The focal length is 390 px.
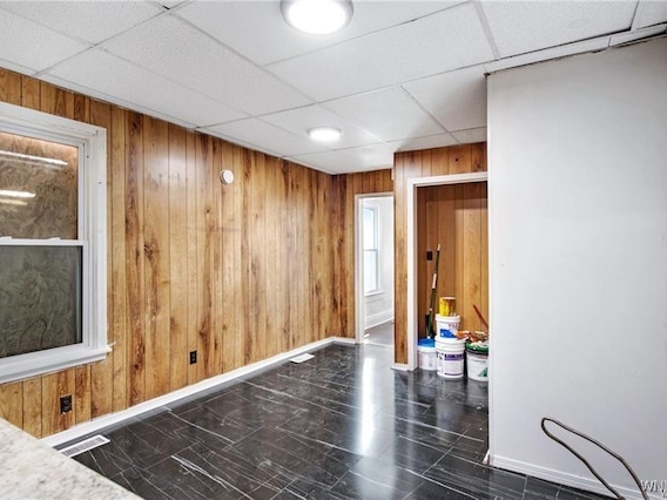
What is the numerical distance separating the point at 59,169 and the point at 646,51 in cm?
360

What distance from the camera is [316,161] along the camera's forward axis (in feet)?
15.7

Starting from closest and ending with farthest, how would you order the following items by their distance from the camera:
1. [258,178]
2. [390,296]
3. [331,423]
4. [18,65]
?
[18,65]
[331,423]
[258,178]
[390,296]

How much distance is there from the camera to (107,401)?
113 inches

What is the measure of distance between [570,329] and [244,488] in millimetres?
1996

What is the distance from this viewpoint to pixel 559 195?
2189mm

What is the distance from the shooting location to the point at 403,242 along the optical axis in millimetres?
4308

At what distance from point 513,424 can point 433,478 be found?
564 mm

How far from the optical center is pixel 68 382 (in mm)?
2657

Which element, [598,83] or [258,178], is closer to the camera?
[598,83]

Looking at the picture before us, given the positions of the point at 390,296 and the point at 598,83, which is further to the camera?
the point at 390,296

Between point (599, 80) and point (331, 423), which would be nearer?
point (599, 80)

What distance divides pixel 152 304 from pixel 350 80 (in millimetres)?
2319

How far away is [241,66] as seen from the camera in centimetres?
228

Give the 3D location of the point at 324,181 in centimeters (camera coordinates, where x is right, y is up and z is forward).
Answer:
(-12, 97, 549)

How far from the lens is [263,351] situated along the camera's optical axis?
172 inches

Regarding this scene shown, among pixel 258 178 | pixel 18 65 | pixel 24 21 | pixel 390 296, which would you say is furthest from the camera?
pixel 390 296

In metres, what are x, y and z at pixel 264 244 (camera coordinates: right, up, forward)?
(-0.78, 0.06, 4.45)

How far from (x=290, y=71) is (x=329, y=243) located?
134 inches

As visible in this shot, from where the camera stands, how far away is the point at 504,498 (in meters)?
2.06

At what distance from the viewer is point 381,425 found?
2.92 meters

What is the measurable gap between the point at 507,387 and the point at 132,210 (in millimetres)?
2937

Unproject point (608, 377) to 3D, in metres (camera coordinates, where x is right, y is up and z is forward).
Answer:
(1.45, -0.67, 2.06)
